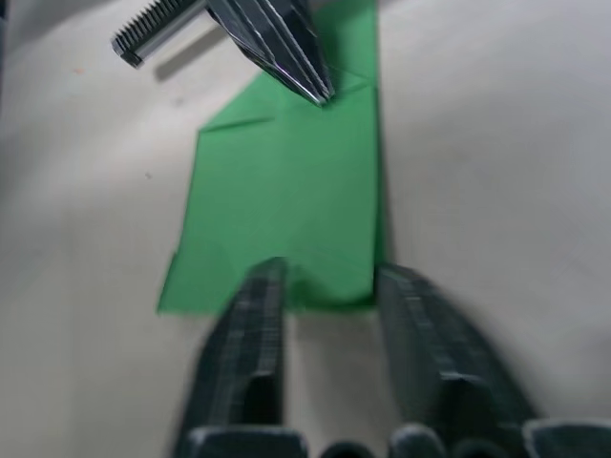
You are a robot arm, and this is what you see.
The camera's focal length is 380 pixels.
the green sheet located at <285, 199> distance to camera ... 12.2 centimeters
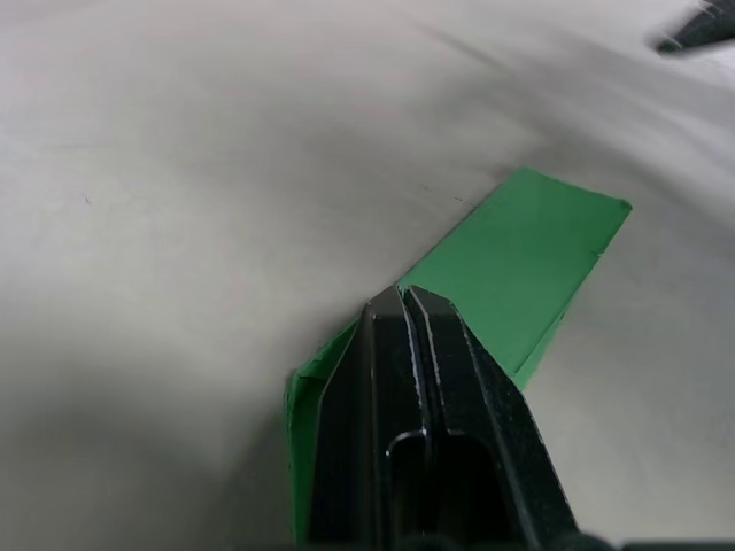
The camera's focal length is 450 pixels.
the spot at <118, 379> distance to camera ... 8.2 centimeters
